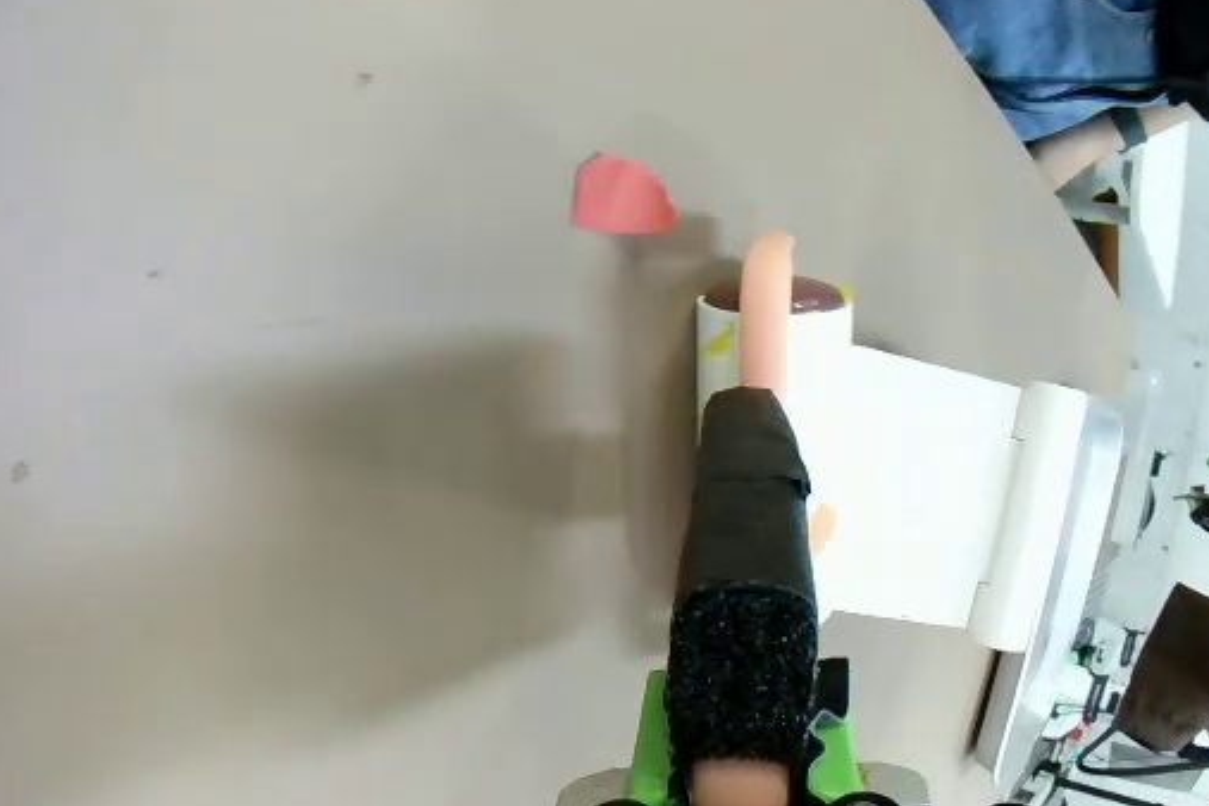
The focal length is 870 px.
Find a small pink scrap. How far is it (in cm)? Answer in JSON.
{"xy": [621, 196], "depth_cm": 21.8}
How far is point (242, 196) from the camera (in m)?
0.139
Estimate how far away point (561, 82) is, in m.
0.193
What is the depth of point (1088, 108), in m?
0.576
